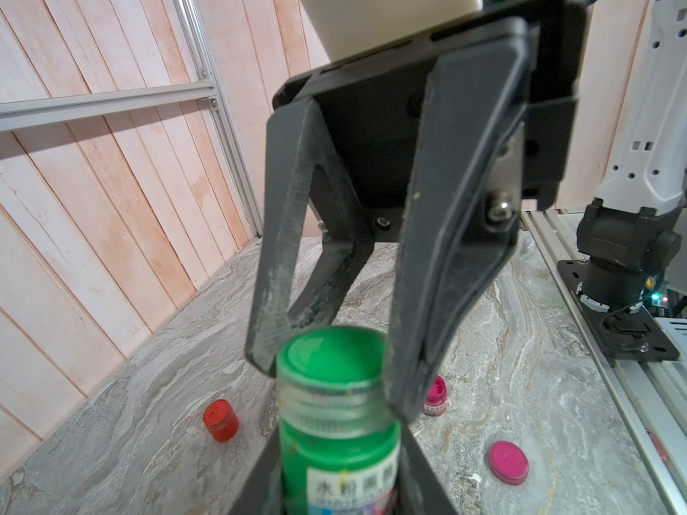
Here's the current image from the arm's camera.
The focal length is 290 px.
In camera coordinates, pixel (182, 374) has a depth of 45 cm.
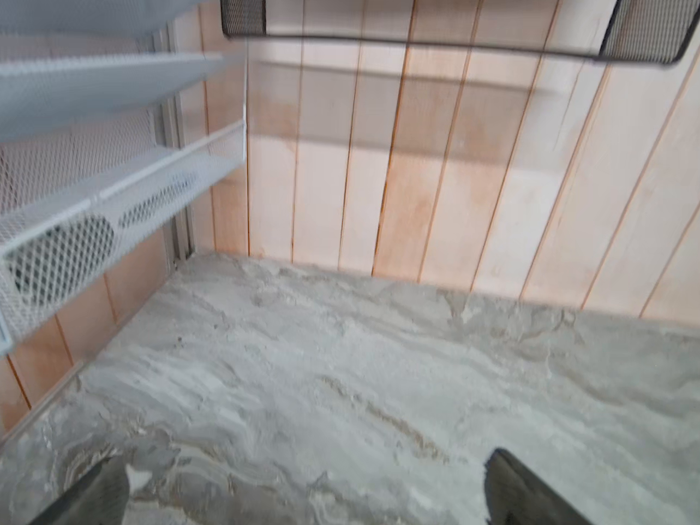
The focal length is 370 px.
In camera coordinates, pixel (641, 300) has a depth of 50 cm.
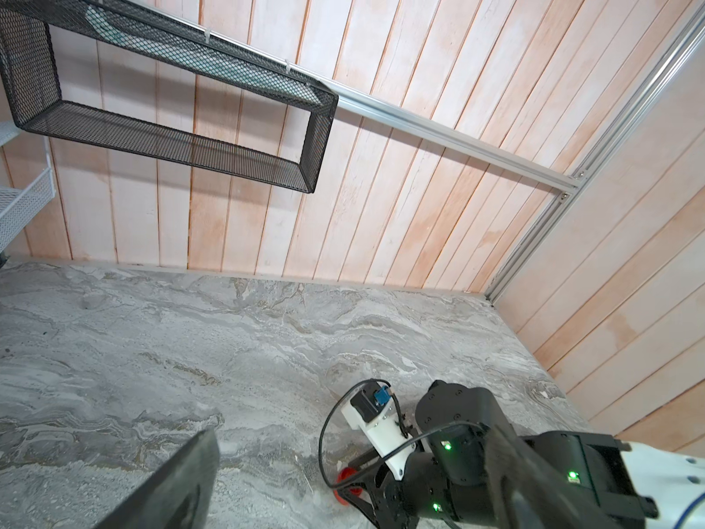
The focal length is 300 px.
In camera coordinates, pixel (364, 23) has a depth of 47 cm.
